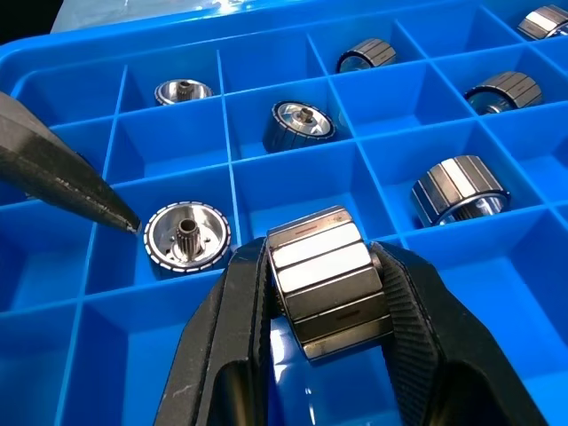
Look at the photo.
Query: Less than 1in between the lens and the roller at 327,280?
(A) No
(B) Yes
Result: (A) No
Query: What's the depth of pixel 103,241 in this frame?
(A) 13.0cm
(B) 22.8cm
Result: (A) 13.0cm
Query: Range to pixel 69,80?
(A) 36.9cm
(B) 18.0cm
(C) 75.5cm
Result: (B) 18.0cm
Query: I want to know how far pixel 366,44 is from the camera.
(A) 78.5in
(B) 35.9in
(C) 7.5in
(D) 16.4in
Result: (C) 7.5in
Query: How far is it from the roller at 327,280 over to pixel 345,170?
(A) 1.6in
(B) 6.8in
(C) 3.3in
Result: (C) 3.3in
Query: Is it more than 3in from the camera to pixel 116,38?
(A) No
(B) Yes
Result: (B) Yes
